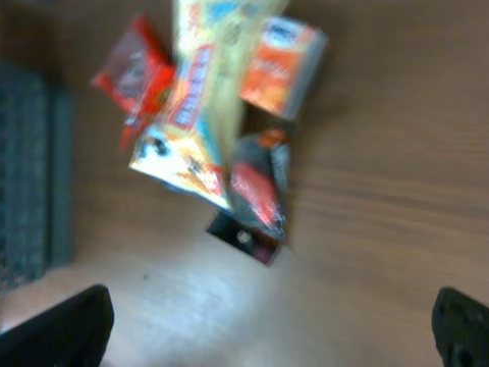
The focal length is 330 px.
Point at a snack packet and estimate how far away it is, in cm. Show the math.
Position in the image: (292, 42)
Endpoints: (265, 109), (300, 23)
Span in the image = sqrt((300 - 265)**2 + (109 - 23)**2) = 93 px
True span ~ 7.4 cm
Distance = focal length * true span / span in the image = 330 * 7.4 / 93 = 26.3 cm
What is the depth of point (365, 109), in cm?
26.3
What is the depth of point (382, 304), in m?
0.26
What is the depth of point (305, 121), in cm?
29.6
